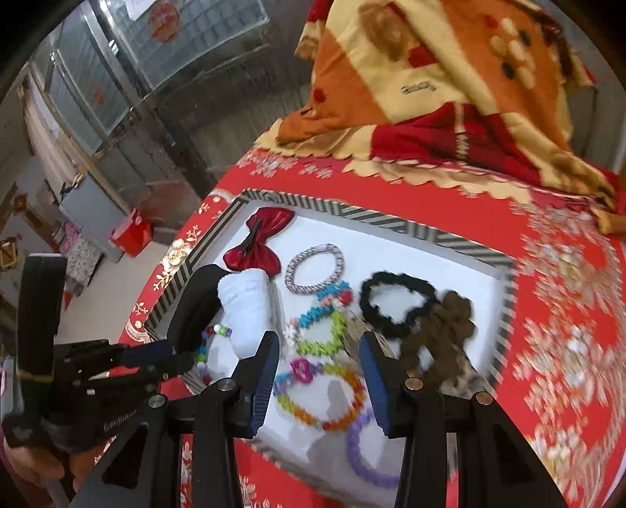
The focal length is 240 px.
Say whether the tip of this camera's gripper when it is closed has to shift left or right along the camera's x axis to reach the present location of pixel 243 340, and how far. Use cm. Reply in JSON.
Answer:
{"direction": "left", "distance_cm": 6.1}

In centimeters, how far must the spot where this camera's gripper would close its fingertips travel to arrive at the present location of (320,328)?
8.5

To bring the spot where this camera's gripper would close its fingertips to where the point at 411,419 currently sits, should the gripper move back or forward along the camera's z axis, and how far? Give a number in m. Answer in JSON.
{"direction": "back", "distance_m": 0.066}

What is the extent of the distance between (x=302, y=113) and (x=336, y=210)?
1.055 feet

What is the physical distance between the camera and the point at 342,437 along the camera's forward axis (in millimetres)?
159

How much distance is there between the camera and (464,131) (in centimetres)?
27.9

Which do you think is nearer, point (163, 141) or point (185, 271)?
point (185, 271)

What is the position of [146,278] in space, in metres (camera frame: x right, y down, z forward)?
(-1.437, 0.011, 1.696)

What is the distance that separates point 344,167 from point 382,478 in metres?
0.374

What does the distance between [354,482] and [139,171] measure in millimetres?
1820

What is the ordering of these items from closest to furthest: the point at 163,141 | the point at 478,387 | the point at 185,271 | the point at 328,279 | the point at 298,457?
1. the point at 478,387
2. the point at 298,457
3. the point at 328,279
4. the point at 185,271
5. the point at 163,141

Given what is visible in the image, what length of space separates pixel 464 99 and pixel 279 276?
15.56 inches

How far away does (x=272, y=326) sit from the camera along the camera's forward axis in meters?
0.203

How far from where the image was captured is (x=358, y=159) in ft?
1.084

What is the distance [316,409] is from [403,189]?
270 millimetres

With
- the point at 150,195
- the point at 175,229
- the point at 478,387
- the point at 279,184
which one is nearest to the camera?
the point at 478,387

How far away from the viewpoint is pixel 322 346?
200mm

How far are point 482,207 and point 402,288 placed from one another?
0.162 meters

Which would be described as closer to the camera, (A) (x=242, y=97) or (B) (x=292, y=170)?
(B) (x=292, y=170)

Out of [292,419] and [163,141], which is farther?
[163,141]

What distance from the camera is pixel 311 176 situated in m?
0.345

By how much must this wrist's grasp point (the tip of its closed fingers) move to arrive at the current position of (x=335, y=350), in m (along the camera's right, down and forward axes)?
(0.016, 0.025, 0.067)

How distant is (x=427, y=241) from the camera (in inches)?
8.25

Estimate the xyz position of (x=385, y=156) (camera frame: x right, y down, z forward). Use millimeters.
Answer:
(103, -178, 313)

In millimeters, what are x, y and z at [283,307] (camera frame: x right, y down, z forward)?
(-31, 30, 236)

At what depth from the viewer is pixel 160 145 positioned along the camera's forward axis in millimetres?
823

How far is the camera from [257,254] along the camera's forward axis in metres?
0.264
